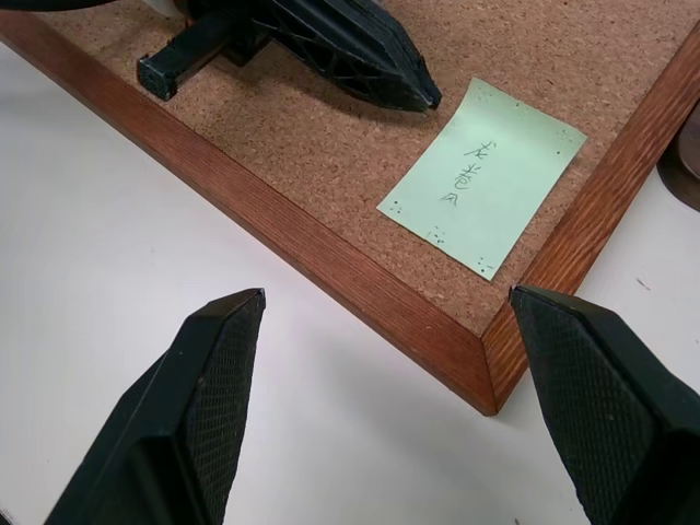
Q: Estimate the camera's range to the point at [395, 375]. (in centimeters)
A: It's about 15.9 cm away.
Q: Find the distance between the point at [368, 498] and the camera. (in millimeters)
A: Its depth is about 146 mm.
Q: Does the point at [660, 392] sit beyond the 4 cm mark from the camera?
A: yes
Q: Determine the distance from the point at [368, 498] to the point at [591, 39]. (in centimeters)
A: I'd say 21.9 cm.
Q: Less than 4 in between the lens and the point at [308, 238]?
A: no
